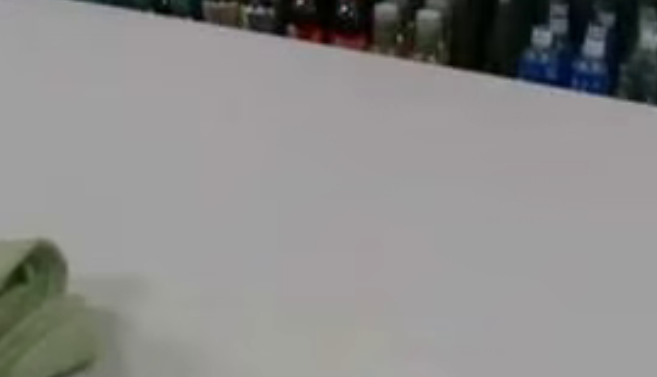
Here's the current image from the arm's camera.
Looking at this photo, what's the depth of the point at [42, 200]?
The depth is 42.8 cm.
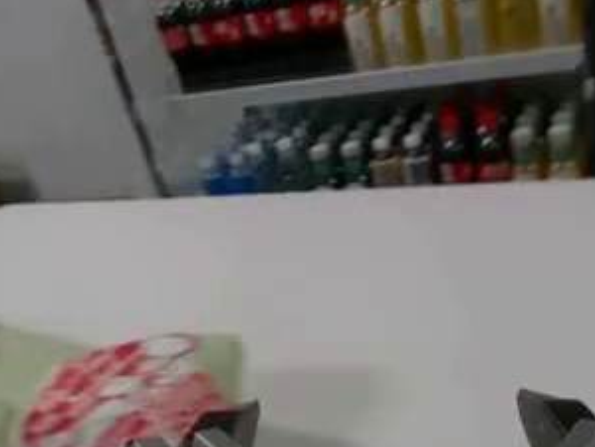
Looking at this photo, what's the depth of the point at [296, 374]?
The depth is 38.8 cm.
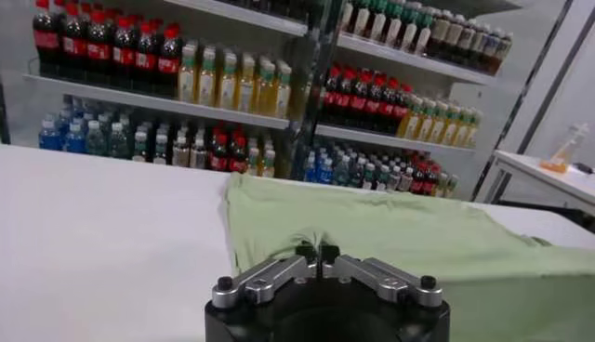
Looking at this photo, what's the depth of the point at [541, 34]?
The depth is 131.2 cm.
